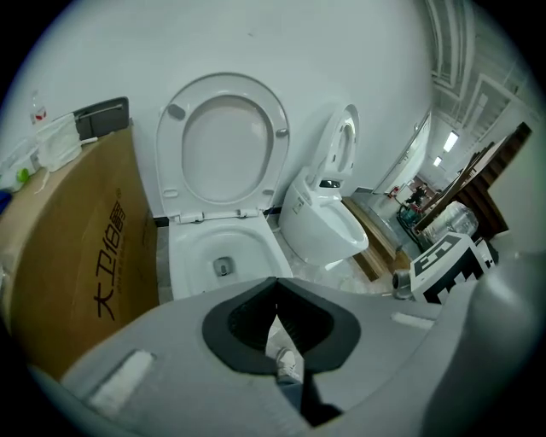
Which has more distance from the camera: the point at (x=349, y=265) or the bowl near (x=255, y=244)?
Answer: The point at (x=349, y=265).
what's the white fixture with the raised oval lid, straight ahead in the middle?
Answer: A toilet
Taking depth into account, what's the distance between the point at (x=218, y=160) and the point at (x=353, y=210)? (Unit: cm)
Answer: 162.6 cm.
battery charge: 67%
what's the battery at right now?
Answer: The battery is at 67%.
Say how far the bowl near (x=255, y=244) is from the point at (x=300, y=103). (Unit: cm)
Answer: 72.1 cm.
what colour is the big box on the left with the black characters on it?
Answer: The box is brown.
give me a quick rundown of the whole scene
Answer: Two white toilets with raised lids stand by a pale wall, with a large cardboard box on the left that has a few items on top. The right side opens onto a cluttered indoor area with ceiling lights, and there's a black-and-white marker nearby. The gripper is in the foreground.
